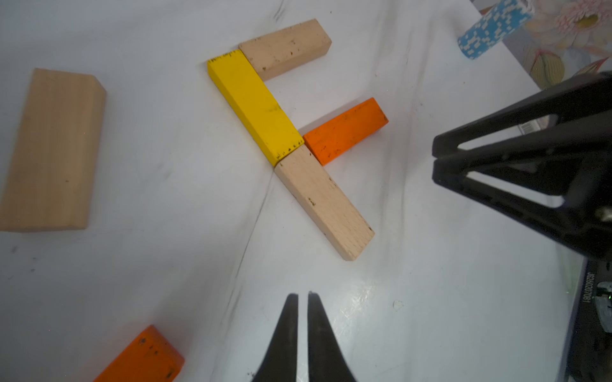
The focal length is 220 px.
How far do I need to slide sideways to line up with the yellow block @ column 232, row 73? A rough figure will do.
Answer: Left by 5 cm.
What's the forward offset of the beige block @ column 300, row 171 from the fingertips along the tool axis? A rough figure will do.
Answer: 9 cm.
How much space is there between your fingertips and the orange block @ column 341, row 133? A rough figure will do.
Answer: 13 cm.
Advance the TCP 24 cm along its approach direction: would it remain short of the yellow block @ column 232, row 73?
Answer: Nope.
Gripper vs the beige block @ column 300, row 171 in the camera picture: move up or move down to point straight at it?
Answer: Up.
